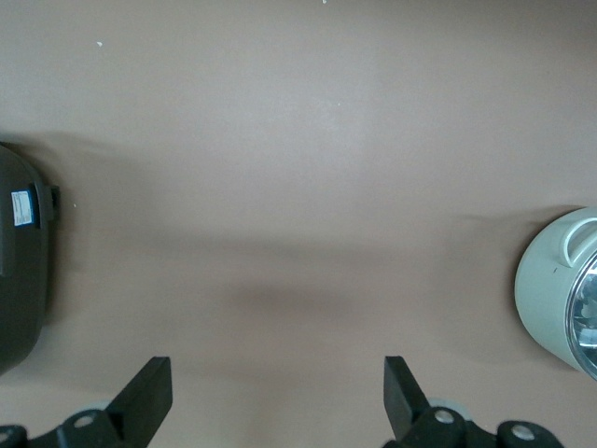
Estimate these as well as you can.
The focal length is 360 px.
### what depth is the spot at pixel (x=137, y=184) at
566 mm

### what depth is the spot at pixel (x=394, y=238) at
576 mm

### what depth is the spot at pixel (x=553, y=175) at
558 mm

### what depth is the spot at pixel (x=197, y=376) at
616 mm

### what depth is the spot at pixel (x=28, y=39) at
533 mm

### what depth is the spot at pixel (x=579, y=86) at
538 mm

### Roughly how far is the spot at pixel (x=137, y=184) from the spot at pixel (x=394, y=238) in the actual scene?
414 mm

